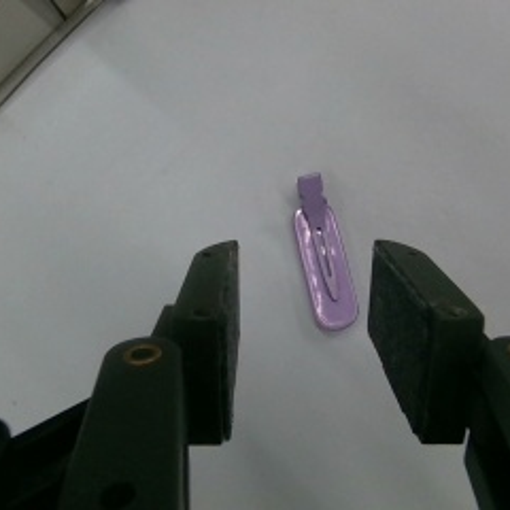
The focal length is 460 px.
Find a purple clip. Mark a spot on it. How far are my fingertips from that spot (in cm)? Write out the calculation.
Where the fingertips would meet: at (305, 281), depth: about 11.2 cm
Purple clip: at (324, 262), depth: about 15.8 cm
Forward = object depth - fingertip depth = 15.8 - 11.2 = 4.6 cm
Right of the fingertips: about 1.0 cm
Down from the fingertips: about -0.4 cm
Straight-line distance = sqrt(forward^2 + right^2 + down^2) = sqrt(4.6^2 + 1.0^2 + (-0.4)^2) = 4.7 cm
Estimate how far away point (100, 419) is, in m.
0.057
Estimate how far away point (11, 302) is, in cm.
16.9
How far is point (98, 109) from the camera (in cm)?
18.5
